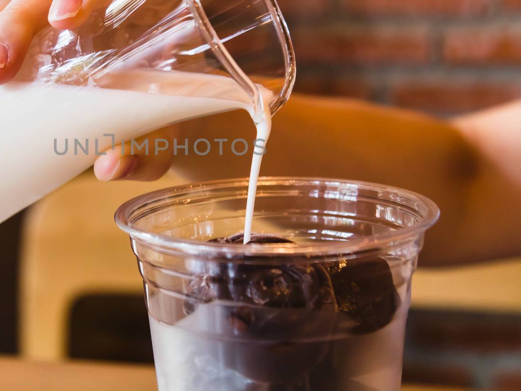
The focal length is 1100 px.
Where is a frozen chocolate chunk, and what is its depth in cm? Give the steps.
Pixel: (363, 293)
Edge pixels: (354, 260), (374, 330)
Size in the image = sqrt((374 - 354)^2 + (330 - 260)^2) = 73 px
Actual size ≈ 1.9 cm
Depth = focal length * actual size / size in the image = 1100 * 1.9 / 73 = 28.6 cm
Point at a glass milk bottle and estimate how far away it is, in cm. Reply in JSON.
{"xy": [59, 93], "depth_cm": 32.8}
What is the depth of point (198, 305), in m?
0.28
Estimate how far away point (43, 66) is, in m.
0.33
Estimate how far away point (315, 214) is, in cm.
33.3
